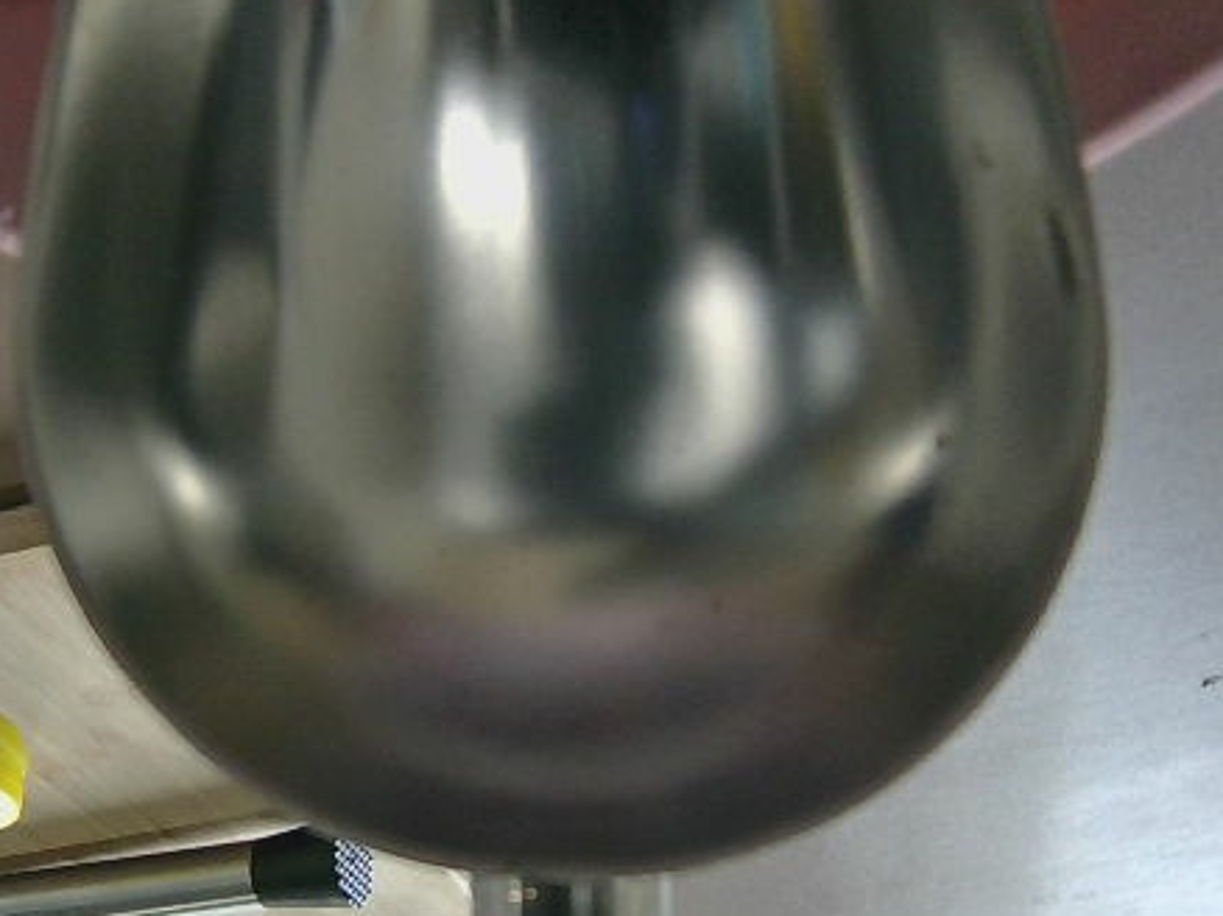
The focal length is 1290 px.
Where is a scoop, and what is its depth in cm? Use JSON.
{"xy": [568, 319], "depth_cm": 8.4}
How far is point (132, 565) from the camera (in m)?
0.103
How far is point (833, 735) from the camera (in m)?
0.102
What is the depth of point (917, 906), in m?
0.584
